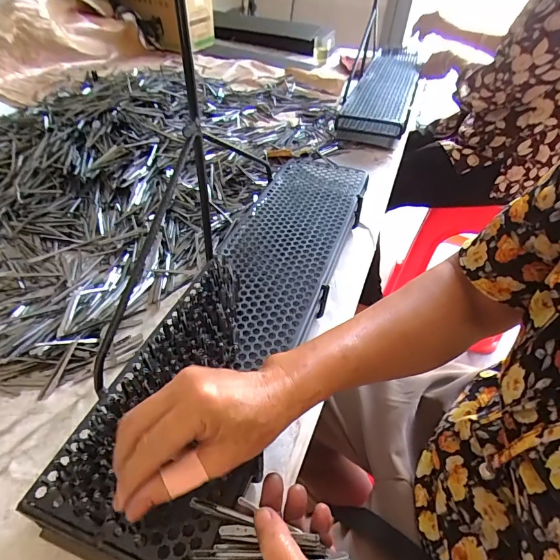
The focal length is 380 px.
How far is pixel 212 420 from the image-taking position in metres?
0.23

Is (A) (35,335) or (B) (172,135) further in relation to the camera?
(B) (172,135)

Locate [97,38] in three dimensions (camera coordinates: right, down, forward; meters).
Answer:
(-0.569, -0.755, 1.201)

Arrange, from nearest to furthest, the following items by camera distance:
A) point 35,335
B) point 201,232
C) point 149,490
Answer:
point 149,490, point 35,335, point 201,232

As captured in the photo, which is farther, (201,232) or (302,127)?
(302,127)

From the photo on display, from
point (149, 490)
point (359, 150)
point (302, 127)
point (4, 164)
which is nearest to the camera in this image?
point (149, 490)

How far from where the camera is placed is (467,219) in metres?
1.02

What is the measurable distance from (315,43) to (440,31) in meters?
0.43

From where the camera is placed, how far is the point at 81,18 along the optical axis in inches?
44.93

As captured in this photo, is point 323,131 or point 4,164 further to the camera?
point 323,131

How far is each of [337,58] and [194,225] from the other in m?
1.15

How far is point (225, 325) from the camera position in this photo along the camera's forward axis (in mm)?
399

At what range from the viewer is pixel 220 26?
5.152 feet

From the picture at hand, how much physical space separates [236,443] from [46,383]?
281 millimetres

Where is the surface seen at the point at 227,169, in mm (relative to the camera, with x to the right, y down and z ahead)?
(-98, -206, 712)

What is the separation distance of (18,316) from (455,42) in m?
1.38

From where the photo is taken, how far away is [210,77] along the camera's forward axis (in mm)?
1183

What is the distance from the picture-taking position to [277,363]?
0.30m

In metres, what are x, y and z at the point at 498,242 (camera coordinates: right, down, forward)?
(0.176, -0.030, 0.310)

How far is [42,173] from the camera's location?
0.65 m

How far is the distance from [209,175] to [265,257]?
0.955 ft

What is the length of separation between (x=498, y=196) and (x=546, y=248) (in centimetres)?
77.4

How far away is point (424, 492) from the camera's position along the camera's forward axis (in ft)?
1.19
